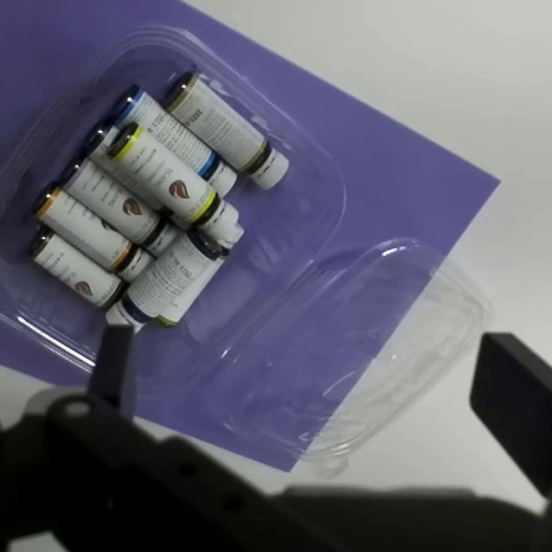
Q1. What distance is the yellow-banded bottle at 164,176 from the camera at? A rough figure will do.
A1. approx. 34cm

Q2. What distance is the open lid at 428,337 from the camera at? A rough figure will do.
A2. approx. 45cm

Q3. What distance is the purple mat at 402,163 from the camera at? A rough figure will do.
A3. approx. 39cm

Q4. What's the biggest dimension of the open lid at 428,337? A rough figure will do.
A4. approx. 19cm

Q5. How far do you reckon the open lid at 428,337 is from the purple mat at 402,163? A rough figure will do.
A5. approx. 13cm

